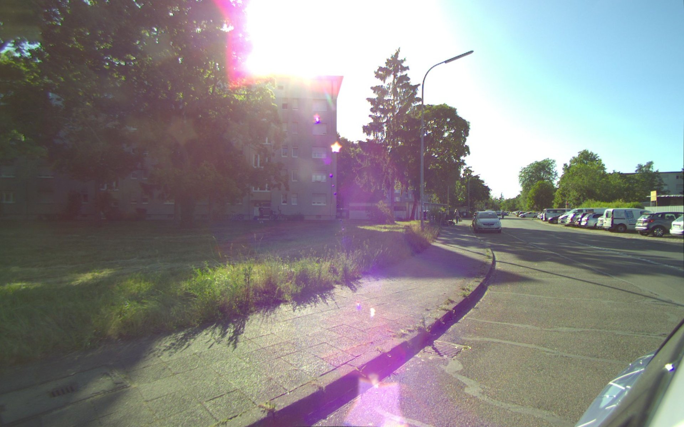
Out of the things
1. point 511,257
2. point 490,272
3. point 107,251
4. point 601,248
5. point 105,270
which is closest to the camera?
point 105,270

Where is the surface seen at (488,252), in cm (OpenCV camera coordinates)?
(532, 147, 1245)

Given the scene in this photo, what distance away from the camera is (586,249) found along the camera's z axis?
542 inches

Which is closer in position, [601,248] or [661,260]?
[661,260]

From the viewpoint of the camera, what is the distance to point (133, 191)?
39155 mm

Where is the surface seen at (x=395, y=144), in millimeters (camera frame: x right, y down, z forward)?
(5601, -6027, 34109)

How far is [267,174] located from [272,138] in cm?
572

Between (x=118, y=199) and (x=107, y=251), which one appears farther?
(x=118, y=199)

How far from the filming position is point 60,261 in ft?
27.3

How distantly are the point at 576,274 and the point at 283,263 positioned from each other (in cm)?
702

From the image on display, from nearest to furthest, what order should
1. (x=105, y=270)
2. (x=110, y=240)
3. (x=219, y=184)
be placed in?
(x=105, y=270), (x=110, y=240), (x=219, y=184)

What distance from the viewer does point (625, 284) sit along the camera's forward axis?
726 centimetres

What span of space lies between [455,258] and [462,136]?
31.4 meters

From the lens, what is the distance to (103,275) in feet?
21.3

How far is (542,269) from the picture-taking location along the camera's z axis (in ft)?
30.4

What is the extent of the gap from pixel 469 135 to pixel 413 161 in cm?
1232

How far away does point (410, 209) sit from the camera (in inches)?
1939

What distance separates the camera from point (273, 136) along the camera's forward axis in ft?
80.9

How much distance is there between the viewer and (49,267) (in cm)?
775

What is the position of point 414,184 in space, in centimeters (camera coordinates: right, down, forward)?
(741, -227, 3378)

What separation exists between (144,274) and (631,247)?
18.0 meters

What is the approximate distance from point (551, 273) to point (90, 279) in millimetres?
9892
